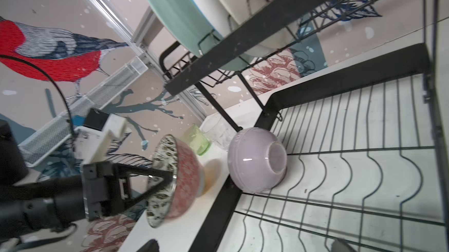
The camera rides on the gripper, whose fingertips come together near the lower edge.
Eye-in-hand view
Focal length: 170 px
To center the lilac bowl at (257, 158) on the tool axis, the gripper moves 0.021 m right and 0.045 m down.
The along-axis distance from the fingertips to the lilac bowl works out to 0.171 m.
